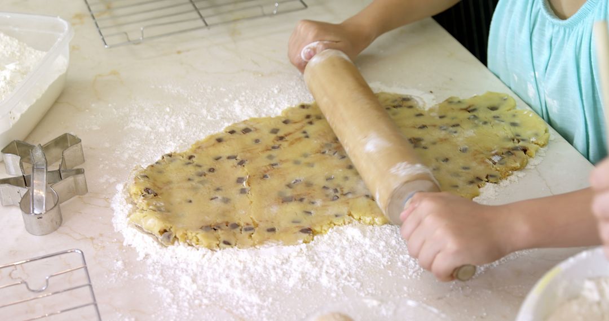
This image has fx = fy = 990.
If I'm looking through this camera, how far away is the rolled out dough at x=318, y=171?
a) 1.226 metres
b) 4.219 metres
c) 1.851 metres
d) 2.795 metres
a
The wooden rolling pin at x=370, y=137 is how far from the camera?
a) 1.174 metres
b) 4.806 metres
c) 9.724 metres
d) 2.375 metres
a
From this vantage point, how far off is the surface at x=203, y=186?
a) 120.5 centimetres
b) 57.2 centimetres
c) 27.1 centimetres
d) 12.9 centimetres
a
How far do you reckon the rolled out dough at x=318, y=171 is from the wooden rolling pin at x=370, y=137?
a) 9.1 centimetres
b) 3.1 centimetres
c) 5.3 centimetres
a
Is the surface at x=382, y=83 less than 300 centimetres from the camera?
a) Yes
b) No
a
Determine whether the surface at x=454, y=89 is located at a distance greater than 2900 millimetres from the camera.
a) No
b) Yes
a
